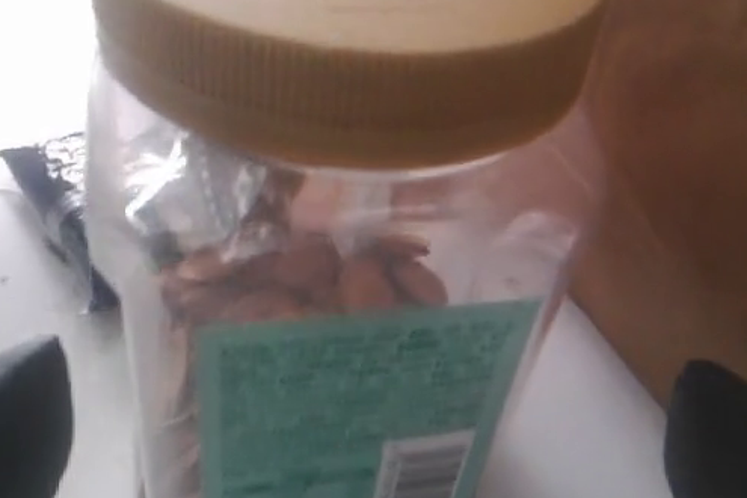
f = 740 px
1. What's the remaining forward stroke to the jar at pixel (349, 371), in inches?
0.5 in
